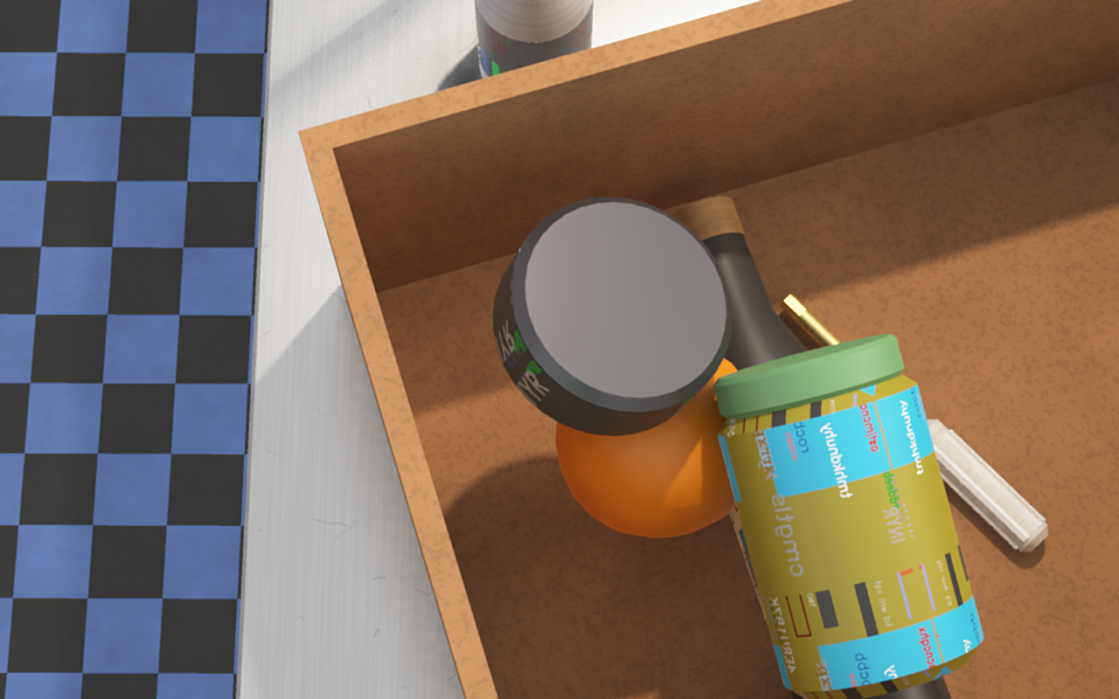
1. What is the Euclidean distance between the screwdriver at pixel [957, 462] and the jar at pixel [847, 521]? (Unit: millimeters) Tell me briefly.
Straight line: 164mm.
2. the jar at pixel [847, 521] further than 2000mm from cam
No.
3. What is the Euclidean distance between the can at pixel [612, 316] and point [522, 584]? (Unit: millimeters) Tell me briefly.
Close to 176mm.
4. From where this photo was taken, how far away is point [788, 93]? (Unit: millimeters) Answer in a sentence.
Point [788, 93] sits about 883mm away.
5. farther from camera: the screwdriver at pixel [957, 462] or point [0, 119]? Tell me briefly.
Probably point [0, 119].
6. Depth order question: does the can at pixel [612, 316] come after point [962, 674] going away from the camera?
No.
